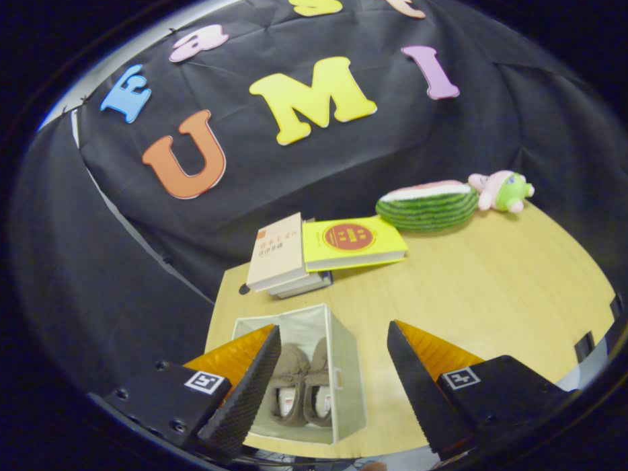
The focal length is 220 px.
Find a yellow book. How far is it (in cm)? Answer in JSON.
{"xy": [355, 243], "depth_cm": 56.9}
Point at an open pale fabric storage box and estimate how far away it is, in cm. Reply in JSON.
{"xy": [345, 373], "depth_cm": 28.9}
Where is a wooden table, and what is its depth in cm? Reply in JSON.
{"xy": [485, 297], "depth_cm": 37.9}
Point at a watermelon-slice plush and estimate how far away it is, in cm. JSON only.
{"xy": [428, 204], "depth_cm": 53.4}
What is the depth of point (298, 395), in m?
0.34
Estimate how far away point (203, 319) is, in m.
0.91
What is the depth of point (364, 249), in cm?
54.7
